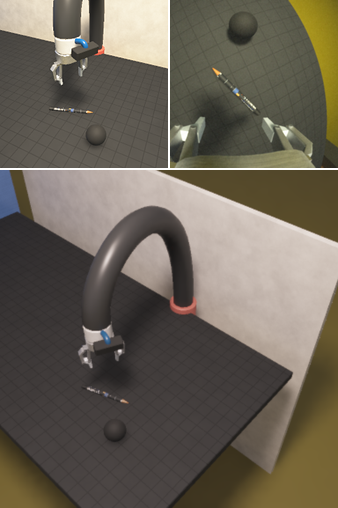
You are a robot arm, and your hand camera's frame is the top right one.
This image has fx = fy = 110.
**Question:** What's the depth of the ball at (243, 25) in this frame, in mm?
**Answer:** 159

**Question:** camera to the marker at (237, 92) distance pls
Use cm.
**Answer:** 21.3

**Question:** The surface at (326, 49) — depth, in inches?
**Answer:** 45.6

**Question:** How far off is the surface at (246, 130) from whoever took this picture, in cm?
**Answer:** 24.2

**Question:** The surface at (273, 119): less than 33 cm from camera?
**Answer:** yes

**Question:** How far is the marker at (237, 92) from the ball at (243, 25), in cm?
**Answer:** 12.9

